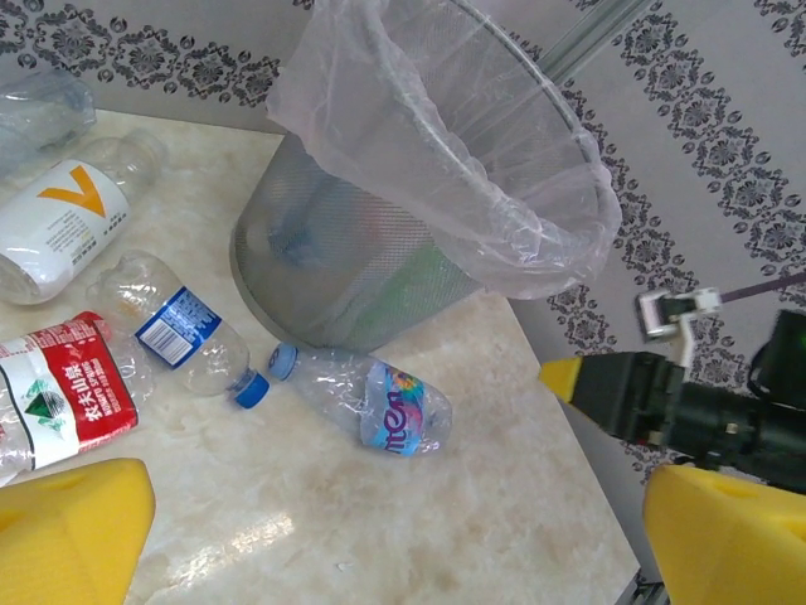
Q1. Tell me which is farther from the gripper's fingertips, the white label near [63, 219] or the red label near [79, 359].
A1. the white label

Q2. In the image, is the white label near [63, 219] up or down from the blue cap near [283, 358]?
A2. up

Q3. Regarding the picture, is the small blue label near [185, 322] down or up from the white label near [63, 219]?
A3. down

